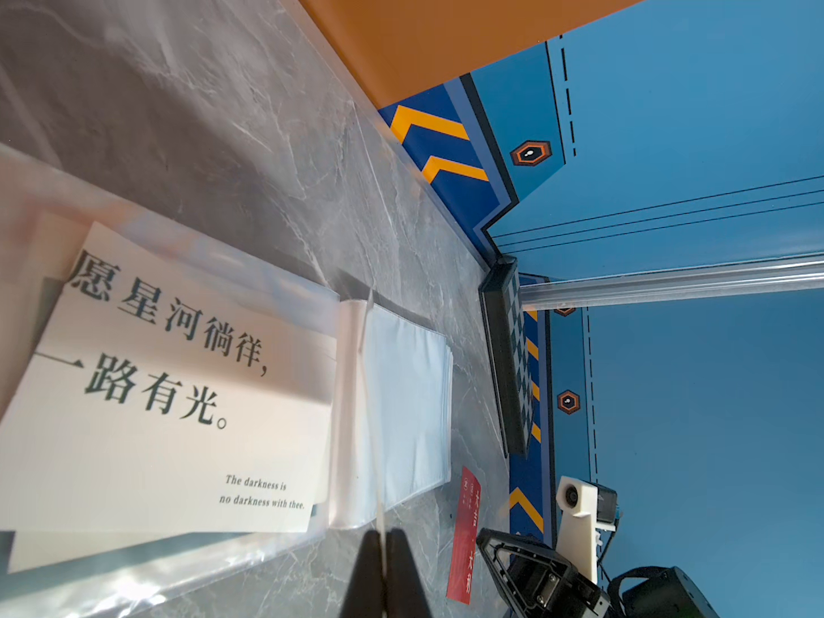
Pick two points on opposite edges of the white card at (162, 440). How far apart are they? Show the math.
Actual size ≈ 14.2 cm
Opposite edges: (24, 375), (310, 510)
Apparent size = √((310 - 24)² + (510 - 375)²) = 316 px
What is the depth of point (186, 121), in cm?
18.3
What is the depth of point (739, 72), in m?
0.334
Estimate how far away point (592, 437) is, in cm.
76.3
